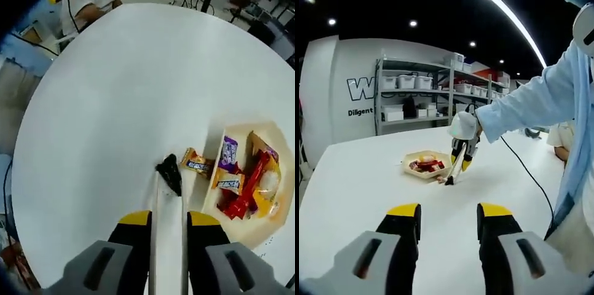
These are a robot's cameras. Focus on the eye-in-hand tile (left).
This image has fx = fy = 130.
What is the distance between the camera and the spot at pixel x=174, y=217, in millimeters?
About 150 mm from the camera.

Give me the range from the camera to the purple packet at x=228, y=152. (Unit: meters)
Roughly 0.144 m.

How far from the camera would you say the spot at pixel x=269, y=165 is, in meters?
The depth is 0.110 m.

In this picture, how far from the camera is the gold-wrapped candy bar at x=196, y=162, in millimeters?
Roughly 153 mm from the viewpoint.

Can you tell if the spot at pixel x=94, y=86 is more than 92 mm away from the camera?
yes

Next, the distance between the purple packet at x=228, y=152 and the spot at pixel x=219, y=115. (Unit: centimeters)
Looks like 6.1 cm.

